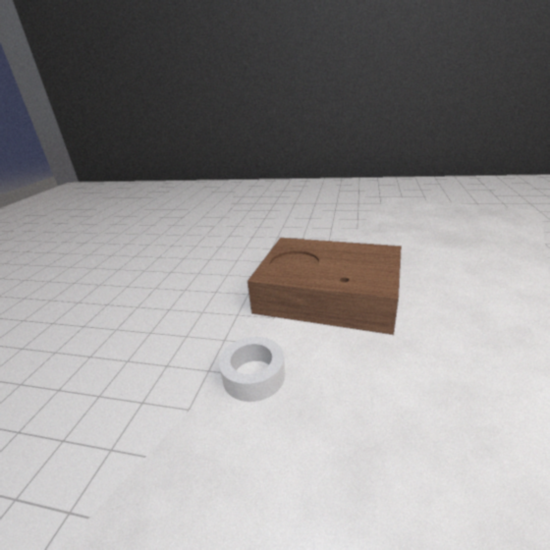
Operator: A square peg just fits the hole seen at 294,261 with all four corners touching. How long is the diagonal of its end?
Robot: 50 millimetres
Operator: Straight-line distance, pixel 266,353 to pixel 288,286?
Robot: 66 millimetres
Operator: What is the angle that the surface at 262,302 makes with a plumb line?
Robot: 0 deg
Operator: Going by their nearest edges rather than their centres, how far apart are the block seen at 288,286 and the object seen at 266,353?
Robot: 50 millimetres
